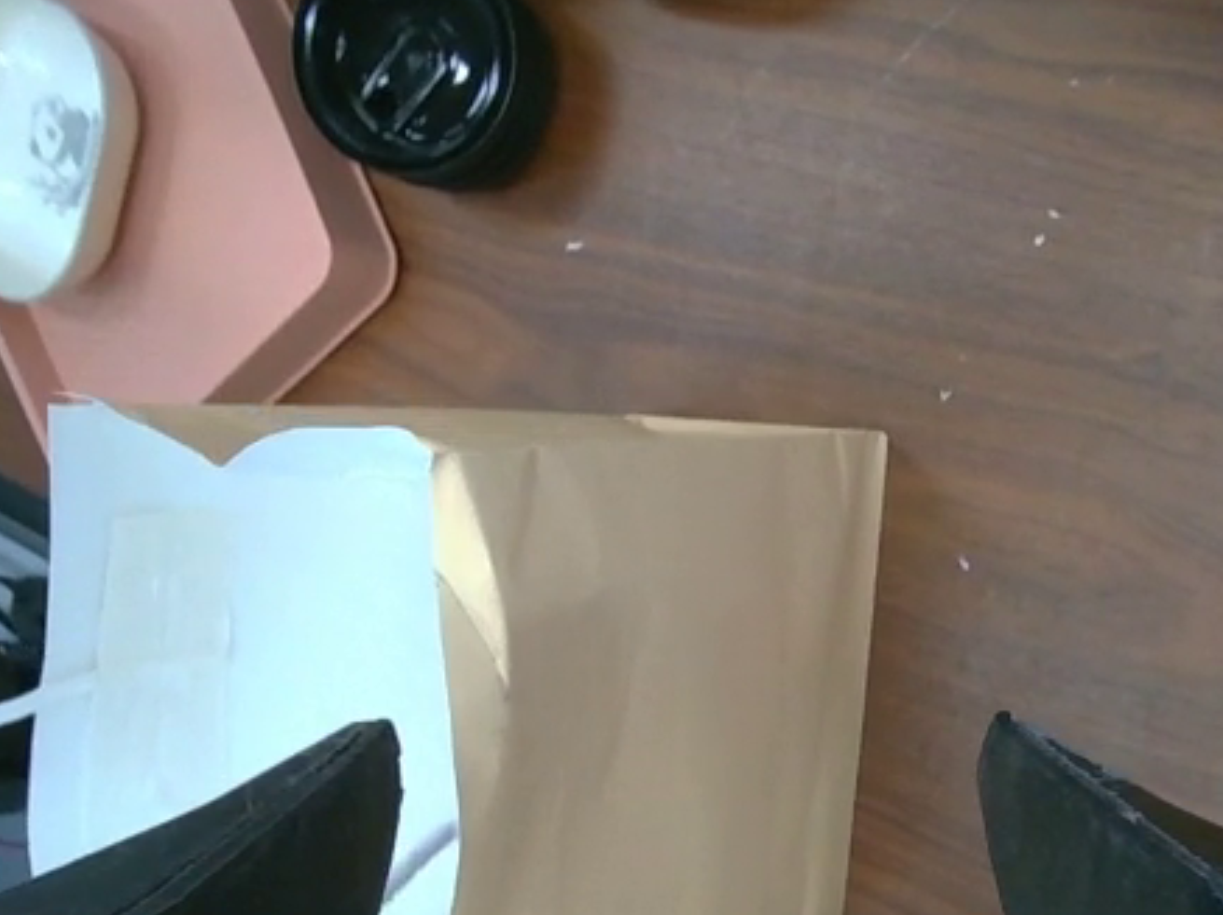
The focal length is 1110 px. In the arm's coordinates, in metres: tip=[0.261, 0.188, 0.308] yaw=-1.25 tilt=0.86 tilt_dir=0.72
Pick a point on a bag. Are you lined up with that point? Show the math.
Bag: at (603, 619)
Spot straight below the gripper: (1015, 569)
Gap right in the image: about -0.052 m
Gap up in the image: about 0.004 m
Image right, in the arm's axes = (cos(yaw), sin(yaw)) = (cos(-1.25), sin(-1.25)) = (0.315, -0.949)
Image up, in the arm's axes = (-sin(yaw), cos(yaw)) = (0.949, 0.315)
Move = gap right * image right + gap up * image up = -0.052 * (0.315, -0.949) + 0.004 * (0.949, 0.315) = (-0.013, 0.051) m
New position = tip + move = (0.261, 0.188) + (-0.013, 0.051) = (0.248, 0.239) m
Distance to move = sqrt((-0.013)^2 + 0.051^2) = 0.053 m
Lined up (within 0.02 m)? 0.053 >= 0.02, so no
